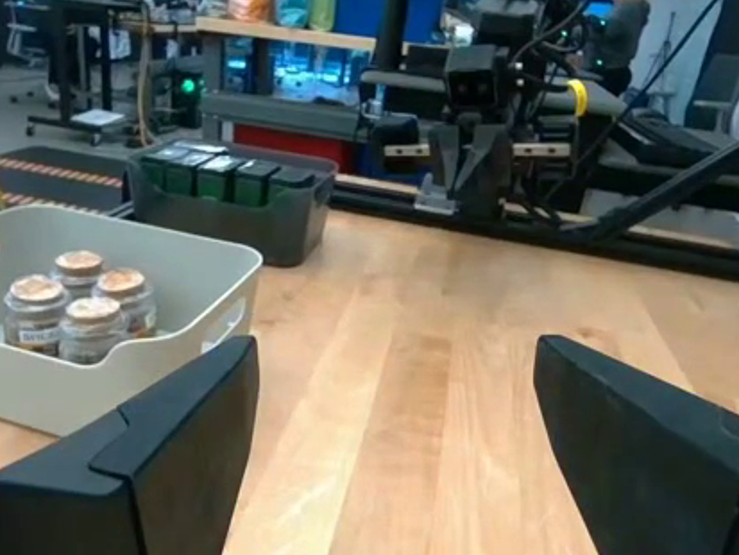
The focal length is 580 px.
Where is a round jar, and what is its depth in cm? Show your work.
Position in the image: (77, 271)
Edge pixels: (54, 262), (96, 283)
Size in pixels = √((96 - 54)² + (283 - 262)²) = 47 px
Physical size ≈ 3.0 cm
Distance from the camera = focal length × physical size / size in pixels = 580 × 3.0 / 47 = 37.0 cm
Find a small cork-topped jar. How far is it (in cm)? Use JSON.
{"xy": [93, 328], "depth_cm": 33.1}
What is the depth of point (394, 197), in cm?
78.0
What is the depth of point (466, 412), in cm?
38.6
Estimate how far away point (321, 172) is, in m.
0.625
